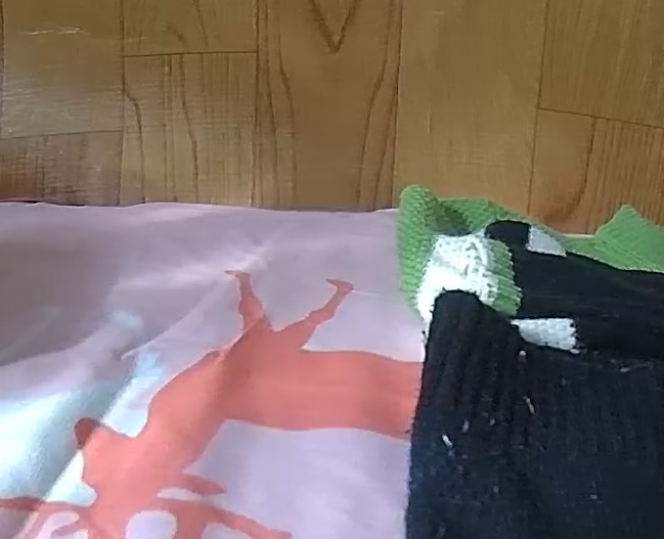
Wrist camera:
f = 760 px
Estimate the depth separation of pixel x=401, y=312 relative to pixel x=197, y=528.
5.2 inches.
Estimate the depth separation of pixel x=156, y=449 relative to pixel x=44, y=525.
1.4 inches.
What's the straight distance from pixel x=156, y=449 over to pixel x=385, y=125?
12.1 inches.
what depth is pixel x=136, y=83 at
18.8 inches.
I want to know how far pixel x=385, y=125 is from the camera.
18.7 inches.
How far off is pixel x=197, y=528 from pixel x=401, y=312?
6.0 inches.
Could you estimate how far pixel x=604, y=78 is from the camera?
17.5 inches.
